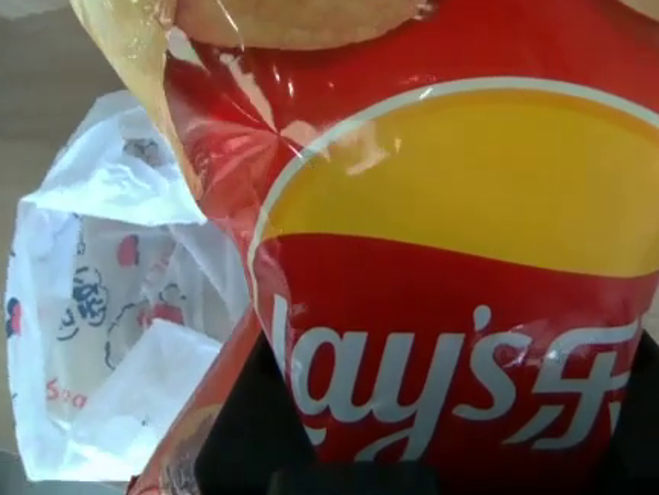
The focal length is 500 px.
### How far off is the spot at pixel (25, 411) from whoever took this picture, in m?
That's 0.406 meters.

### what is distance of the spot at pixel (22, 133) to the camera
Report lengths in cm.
Close to 60.2 centimeters.

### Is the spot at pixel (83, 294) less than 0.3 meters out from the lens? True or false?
False

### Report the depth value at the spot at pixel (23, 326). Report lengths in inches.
It's about 16.1 inches away.

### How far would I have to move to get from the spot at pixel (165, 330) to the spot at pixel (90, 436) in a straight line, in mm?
I'd say 86 millimeters.

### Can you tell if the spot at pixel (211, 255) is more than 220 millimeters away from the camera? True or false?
True

